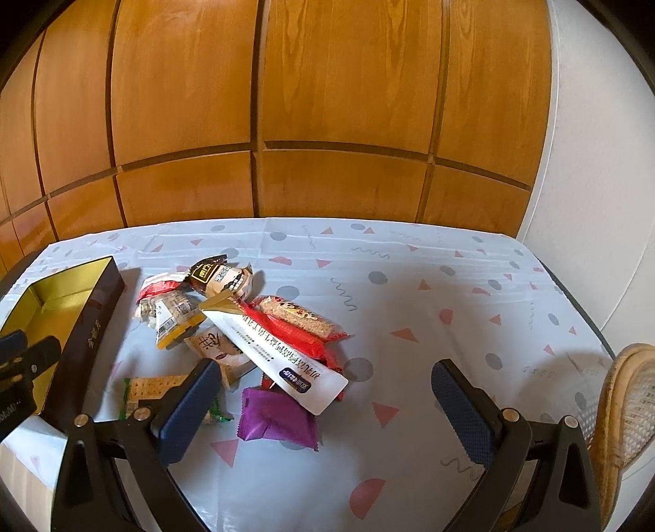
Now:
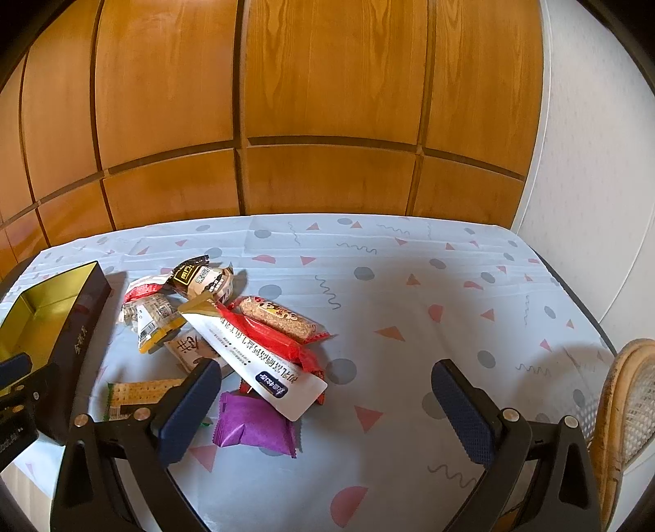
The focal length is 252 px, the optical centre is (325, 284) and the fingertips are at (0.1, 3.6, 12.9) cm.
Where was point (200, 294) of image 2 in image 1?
[219, 292]
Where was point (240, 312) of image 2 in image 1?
[260, 310]
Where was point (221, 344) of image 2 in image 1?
[244, 341]
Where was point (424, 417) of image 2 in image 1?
[437, 414]
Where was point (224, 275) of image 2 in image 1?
[243, 275]
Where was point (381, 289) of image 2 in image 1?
[395, 293]
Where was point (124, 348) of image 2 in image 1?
[140, 343]
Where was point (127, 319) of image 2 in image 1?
[143, 315]
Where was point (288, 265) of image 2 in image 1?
[304, 267]
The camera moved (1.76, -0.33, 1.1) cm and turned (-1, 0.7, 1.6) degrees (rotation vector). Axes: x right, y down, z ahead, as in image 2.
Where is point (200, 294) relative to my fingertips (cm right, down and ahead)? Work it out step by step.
In image 1: (219, 292)
Lens distortion: too large to triangulate
Depth by eye ≈ 27.7 cm
Right of the camera ≈ -15.1 cm
Down from the camera ≈ 1.2 cm
Offset = (right, down, depth) − fingertips = (-15.1, 1.2, 27.7) − (0.1, 3.6, 12.9) = (-15.2, -2.4, 14.8) cm
Between the fingers? no
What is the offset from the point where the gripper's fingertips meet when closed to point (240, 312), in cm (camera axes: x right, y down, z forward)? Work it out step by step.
In image 1: (260, 310)
Lens distortion: too large to triangulate
Depth by eye ≈ 26.2 cm
Right of the camera ≈ -9.3 cm
Down from the camera ≈ 3.0 cm
Offset = (right, down, depth) − fingertips = (-9.3, 3.0, 26.2) − (0.1, 3.6, 12.9) = (-9.4, -0.6, 13.3) cm
Between the fingers? no
